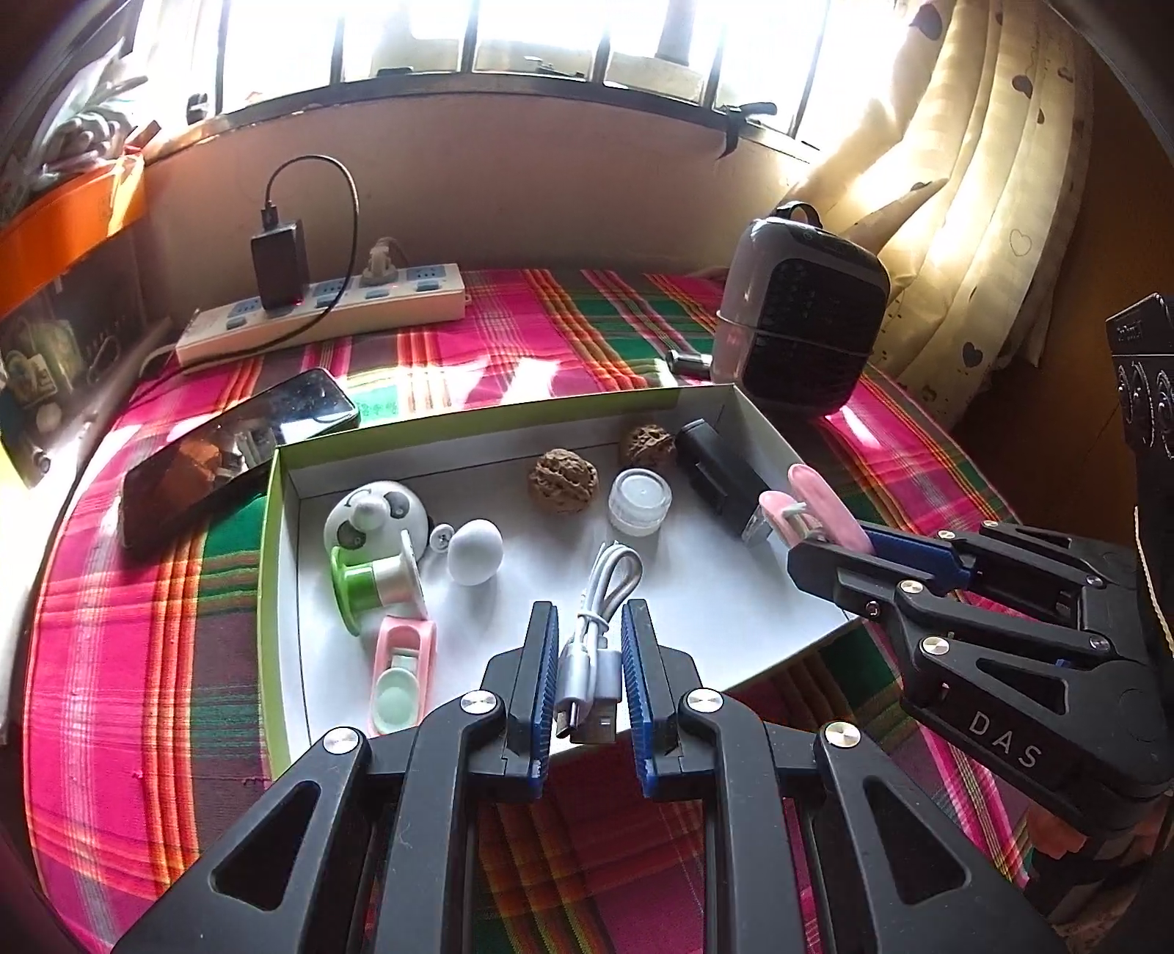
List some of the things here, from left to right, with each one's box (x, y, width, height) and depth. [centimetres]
white power strip: [175, 263, 291, 105], 30.4 cm
green shallow box: [258, 385, 592, 390], 18.8 cm
white panda figurine: [323, 481, 106, 84], 16.0 cm
brown walnut: [528, 448, 71, 66], 18.6 cm
white USB cable: [555, 542, 88, 202], 10.6 cm
small clear round container: [608, 468, 64, 69], 19.6 cm
brown walnut: [619, 424, 56, 48], 21.1 cm
black portable speaker: [712, 203, 178, 213], 23.6 cm

